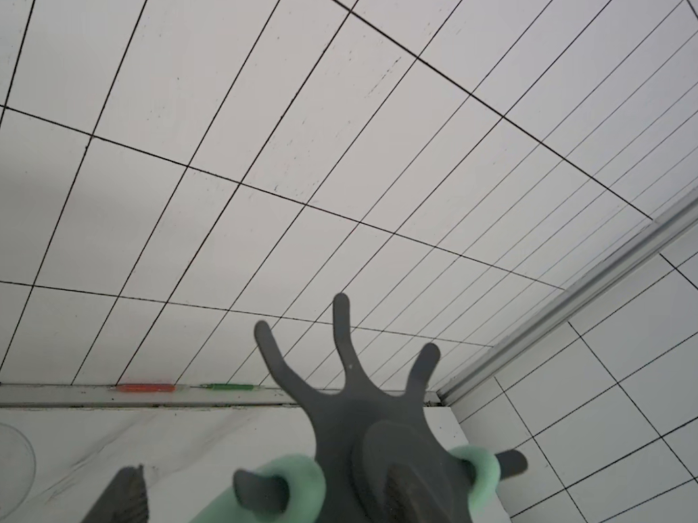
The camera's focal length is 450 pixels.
**What's the camera depth reading for point column 598, row 340? In m, please.**
~0.822 meters

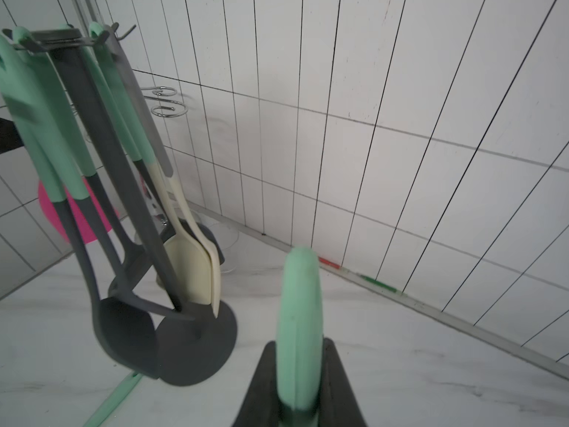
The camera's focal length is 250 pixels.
**What's the camera depth reading for point column 15, row 396? In m, please.**
~0.380 meters

